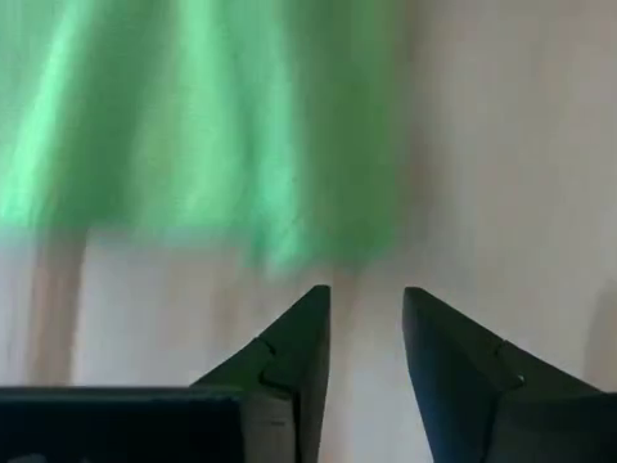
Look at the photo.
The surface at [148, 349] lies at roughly 6.0 in from the camera.
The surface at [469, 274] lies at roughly 5.6 in from the camera.
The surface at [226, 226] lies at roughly 5.9 in from the camera.
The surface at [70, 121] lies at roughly 6.0 in from the camera.
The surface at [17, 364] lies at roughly 6.2 in from the camera.
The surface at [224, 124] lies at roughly 5.8 in from the camera.
